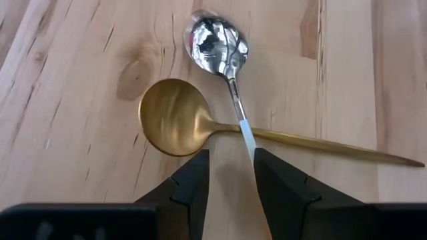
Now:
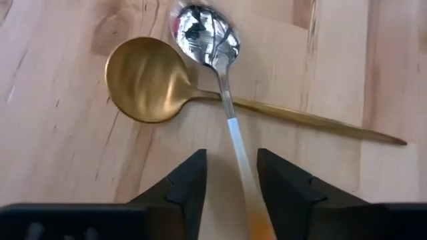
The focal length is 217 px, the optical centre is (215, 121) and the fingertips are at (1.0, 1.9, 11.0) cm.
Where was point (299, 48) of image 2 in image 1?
[310, 79]
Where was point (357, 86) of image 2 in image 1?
[368, 111]
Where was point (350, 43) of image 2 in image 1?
[357, 71]
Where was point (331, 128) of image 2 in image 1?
[346, 153]
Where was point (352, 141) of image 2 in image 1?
[369, 165]
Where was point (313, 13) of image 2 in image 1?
[320, 43]
